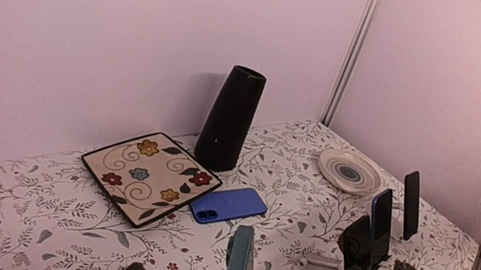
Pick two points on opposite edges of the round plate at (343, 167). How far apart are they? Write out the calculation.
True size ≈ 18.1 cm
Edges: (320, 157), (379, 187)
Size in the image = √((379 − 320)² + (187 − 157)²) = 66 px
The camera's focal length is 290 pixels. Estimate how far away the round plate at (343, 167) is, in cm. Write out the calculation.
Depth = focal length × true size ÷ size in the image = 290 × 18.1 ÷ 66 = 79.5 cm
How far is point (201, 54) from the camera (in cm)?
60.8
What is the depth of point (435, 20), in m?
0.73
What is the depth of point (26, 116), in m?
0.41
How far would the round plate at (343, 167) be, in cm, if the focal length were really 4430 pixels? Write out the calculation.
Depth = focal length × true size ÷ size in the image = 4430 × 18.1 ÷ 66 = 1214.9 cm
